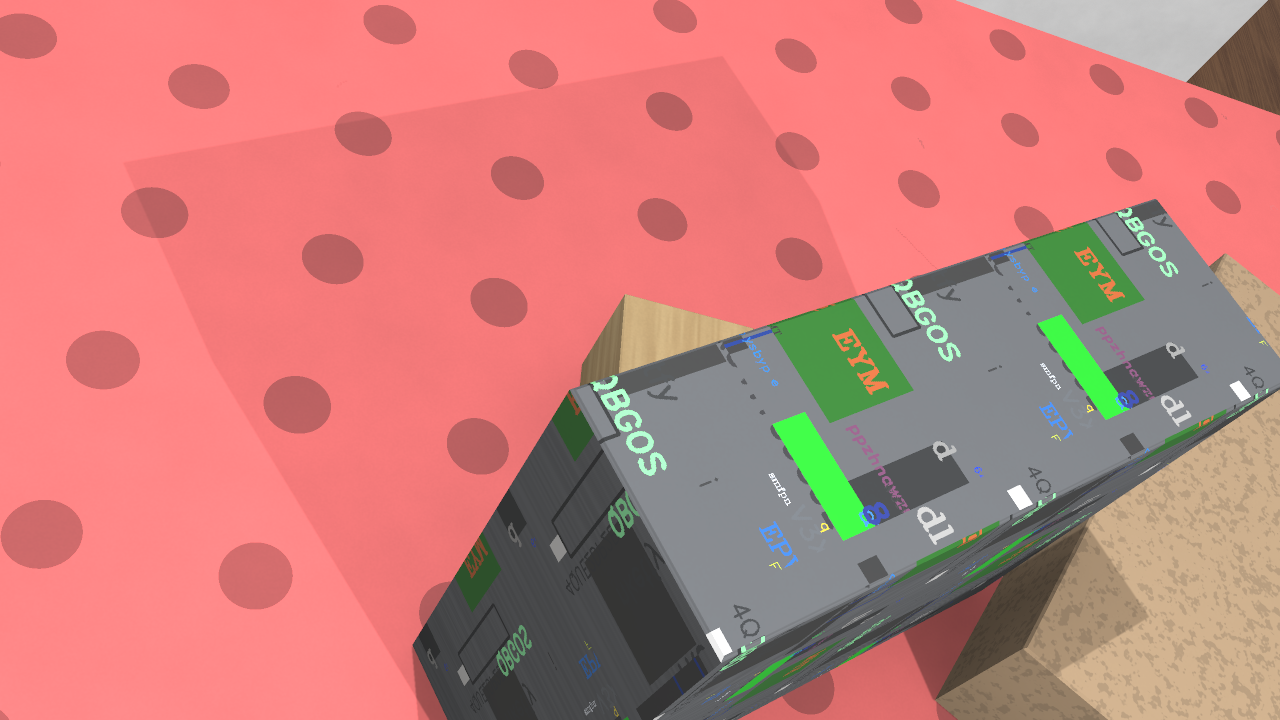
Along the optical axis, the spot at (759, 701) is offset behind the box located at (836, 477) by 10.5cm.
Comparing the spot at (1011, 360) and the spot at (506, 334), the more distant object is the spot at (506, 334).
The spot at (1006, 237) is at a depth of 54.5cm.
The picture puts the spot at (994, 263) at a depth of 31.1cm.
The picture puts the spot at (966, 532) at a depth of 26.5cm.
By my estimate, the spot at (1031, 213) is 55.9cm from the camera.
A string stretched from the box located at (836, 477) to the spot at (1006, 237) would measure 31.6cm.
